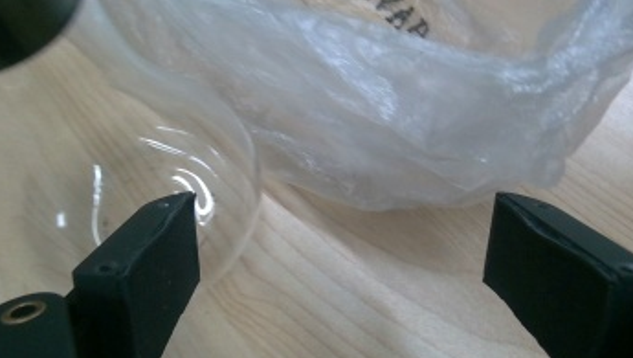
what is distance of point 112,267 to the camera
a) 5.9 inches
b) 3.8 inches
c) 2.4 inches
c
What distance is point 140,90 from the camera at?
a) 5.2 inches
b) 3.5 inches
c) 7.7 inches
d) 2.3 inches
c
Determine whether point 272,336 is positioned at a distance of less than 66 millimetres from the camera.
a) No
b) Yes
a
